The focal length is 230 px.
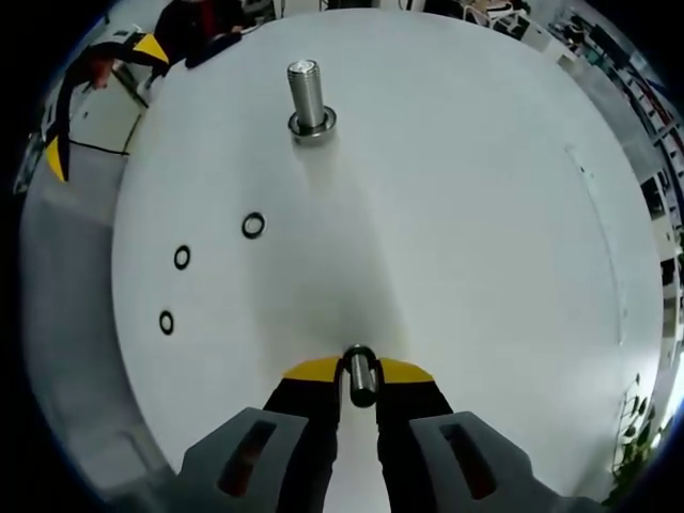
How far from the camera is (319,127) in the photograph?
0.139 m

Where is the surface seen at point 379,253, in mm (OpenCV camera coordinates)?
(19, -5, 139)

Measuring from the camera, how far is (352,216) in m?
0.144

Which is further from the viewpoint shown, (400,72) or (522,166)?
(400,72)

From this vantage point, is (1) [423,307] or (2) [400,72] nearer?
(1) [423,307]

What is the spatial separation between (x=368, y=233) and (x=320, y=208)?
35 mm

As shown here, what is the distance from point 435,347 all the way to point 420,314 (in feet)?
0.079

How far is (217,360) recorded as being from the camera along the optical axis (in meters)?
0.125

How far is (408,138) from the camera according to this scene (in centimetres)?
15.8

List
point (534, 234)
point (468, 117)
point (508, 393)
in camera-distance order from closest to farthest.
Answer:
point (508, 393), point (534, 234), point (468, 117)

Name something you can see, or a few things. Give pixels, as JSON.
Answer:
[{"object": "small bolt", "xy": [359, 385]}]

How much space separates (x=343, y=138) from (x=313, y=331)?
141 mm

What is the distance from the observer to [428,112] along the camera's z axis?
165mm

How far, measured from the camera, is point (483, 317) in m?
0.131

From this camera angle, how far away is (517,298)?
13.3 centimetres

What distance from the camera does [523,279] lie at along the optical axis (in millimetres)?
136

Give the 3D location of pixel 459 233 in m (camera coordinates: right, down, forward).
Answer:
(0.075, -0.019, 0.142)

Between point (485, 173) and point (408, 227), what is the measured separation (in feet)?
0.295
